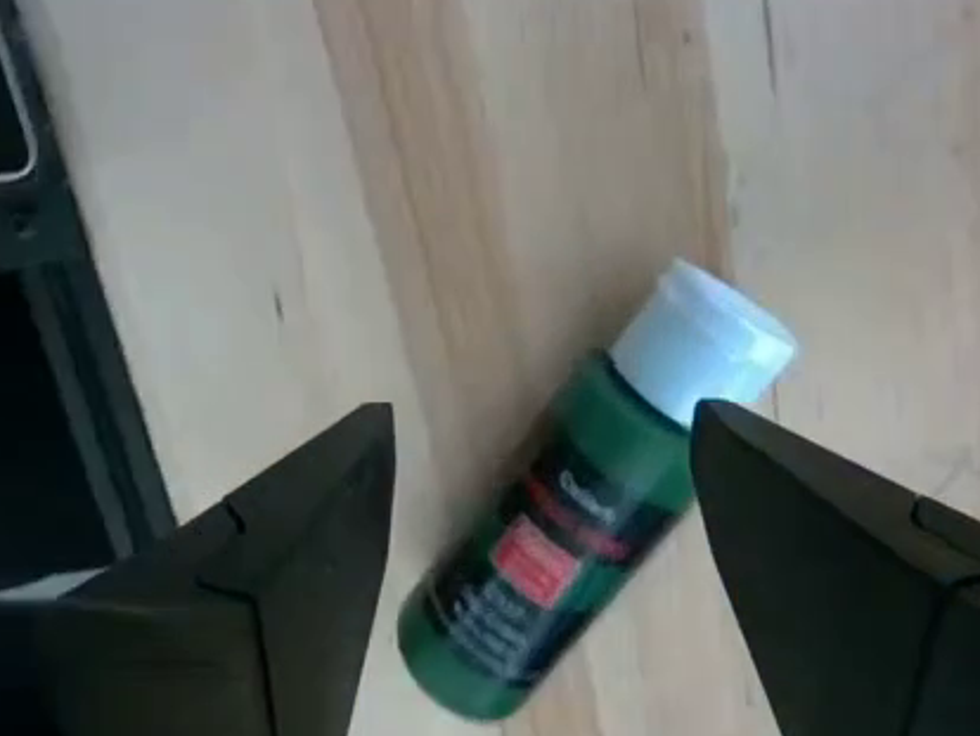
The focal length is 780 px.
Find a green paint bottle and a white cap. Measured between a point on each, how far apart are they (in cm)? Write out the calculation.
Green paint bottle: pixel (552, 531), depth ~ 14.0 cm
White cap: pixel (706, 341), depth ~ 13.0 cm
Difference in the image plane ~ 4.3 cm
Depth difference = 14.0 - 13.0 = 1.0 cm
Straight-line distance = sqrt(difference in the image plane**2 + depth difference**2) = sqrt(4.3**2 + 1.0**2) = 4.4 cm
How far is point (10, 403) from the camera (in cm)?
19.3
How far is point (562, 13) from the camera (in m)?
0.147
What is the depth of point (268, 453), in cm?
18.5
